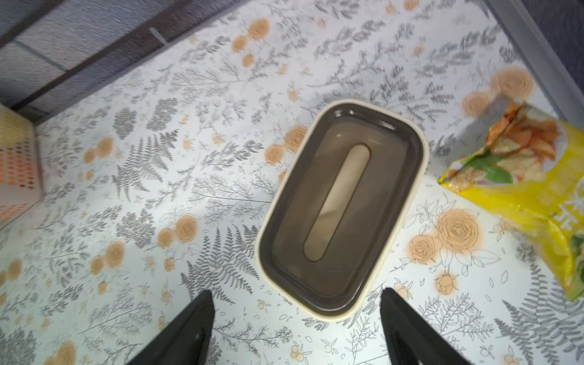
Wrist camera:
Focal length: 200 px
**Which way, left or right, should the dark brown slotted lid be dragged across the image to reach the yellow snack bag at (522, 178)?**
Right.

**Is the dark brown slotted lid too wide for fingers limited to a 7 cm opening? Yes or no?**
Yes.

